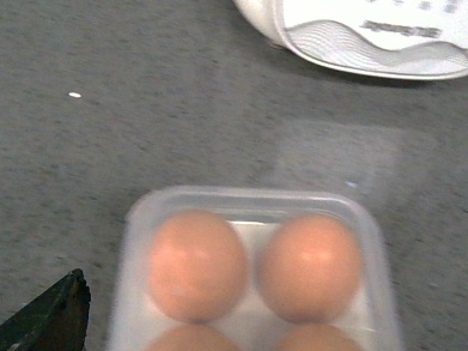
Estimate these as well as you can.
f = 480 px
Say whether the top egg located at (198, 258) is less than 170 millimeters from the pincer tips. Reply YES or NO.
YES

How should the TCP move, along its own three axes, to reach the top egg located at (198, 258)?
left: 23 millimeters / down: 36 millimeters / forward: 56 millimeters

